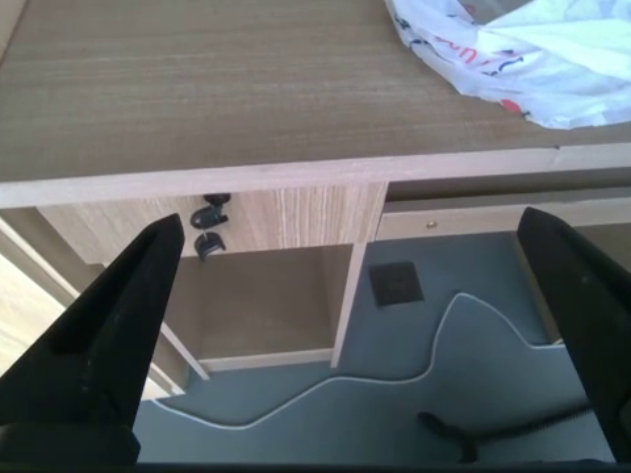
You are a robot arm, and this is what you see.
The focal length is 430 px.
From where this photo was taken, how far away is the spot at (x=540, y=114)? Tell me briefly.
It's roughly 0.332 m from the lens.
Could you figure out which of the spot at (x=435, y=150) and the spot at (x=435, y=277) is farther away? Tell me briefly.
The farther one is the spot at (x=435, y=277).
Let me check the distance from the spot at (x=435, y=150) to the spot at (x=158, y=107). Tell me briefly.
Around 0.217 m, point to point.
Which one is more in the foreground, the spot at (x=158, y=107) or the spot at (x=24, y=325)? Tell me briefly.
Looks like the spot at (x=158, y=107).
Tell me the distance between the camera and the spot at (x=70, y=117). Tell me briefly.
About 0.330 m from the camera.
